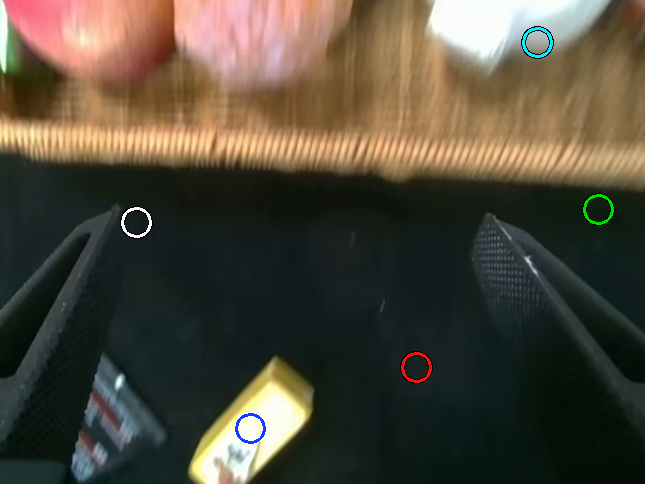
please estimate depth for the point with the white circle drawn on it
The point with the white circle drawn on it lies at roughly 10 inches from the camera.
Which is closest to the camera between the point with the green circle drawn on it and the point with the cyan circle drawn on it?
The nearer to the camera, of the point with the green circle drawn on it and the point with the cyan circle drawn on it, is the point with the cyan circle drawn on it.
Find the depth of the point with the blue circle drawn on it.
The distance between the lens and the point with the blue circle drawn on it is 9 inches.
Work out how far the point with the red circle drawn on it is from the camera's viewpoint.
The distance from the camera to the point with the red circle drawn on it is 10 inches.
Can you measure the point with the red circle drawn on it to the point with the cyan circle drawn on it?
The direct distance between the point with the red circle drawn on it and the point with the cyan circle drawn on it works out to 6 inches.
